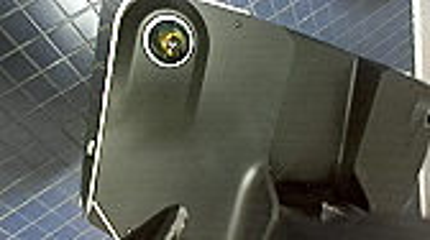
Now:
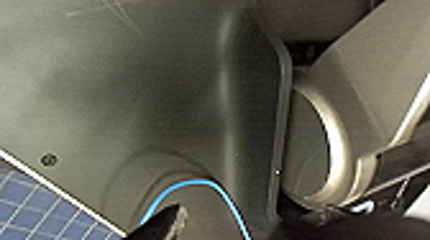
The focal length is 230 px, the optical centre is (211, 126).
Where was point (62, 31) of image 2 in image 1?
[167, 166]
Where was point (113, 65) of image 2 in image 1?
[184, 185]
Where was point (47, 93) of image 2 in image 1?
[147, 194]
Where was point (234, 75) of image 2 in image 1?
[245, 201]
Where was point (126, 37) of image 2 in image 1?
[196, 172]
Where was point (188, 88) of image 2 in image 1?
[218, 202]
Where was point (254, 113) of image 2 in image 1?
[251, 227]
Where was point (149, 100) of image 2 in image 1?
[195, 205]
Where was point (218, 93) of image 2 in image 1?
[233, 208]
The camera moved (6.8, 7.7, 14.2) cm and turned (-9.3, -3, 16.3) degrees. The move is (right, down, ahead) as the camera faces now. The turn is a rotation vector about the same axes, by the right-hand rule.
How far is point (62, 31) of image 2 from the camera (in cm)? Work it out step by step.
In image 1: (167, 166)
Lens distortion: small
With the camera's turn undone = (167, 166) rotated by (9.3, 3, -16.3) degrees = (187, 137)
Parallax in x = 187 − 62 = 125 px
Pixels from centre = 187 − 211 = -24 px
Depth = (focal length × move right − pixels from centre × move ahead) / parallax = (230 × 6.8 − (-24) × 14.2) / 125 = (1564 − (-340.8)) / 125 = 1904.8 / 125 = 15.2 cm
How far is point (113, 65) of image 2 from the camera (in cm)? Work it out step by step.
In image 1: (184, 185)
Lens distortion: small
With the camera's turn undone = (184, 185) rotated by (9.3, 3, -16.3) degrees = (208, 150)
Parallax in x = 208 − 113 = 95 px
Pixels from centre = 208 − 211 = -3 px
Depth = (focal length × move right − pixels from centre × move ahead) / parallax = (230 × 6.8 − (-3) × 14.2) / 95 = (1564 − (-42.6)) / 95 = 1606.6 / 95 = 16.9 cm
